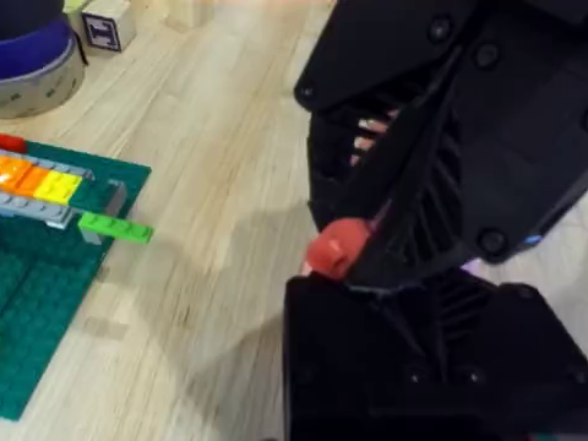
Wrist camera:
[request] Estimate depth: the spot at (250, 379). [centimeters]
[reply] 21.5 centimeters
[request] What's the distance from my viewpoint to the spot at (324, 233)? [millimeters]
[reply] 188 millimeters
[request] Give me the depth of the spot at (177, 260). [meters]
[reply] 0.250 meters
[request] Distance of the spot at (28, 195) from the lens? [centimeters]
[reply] 19.6 centimeters
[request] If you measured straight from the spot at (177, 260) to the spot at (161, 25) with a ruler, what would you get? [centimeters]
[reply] 25.1 centimeters
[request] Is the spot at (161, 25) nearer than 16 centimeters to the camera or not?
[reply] No
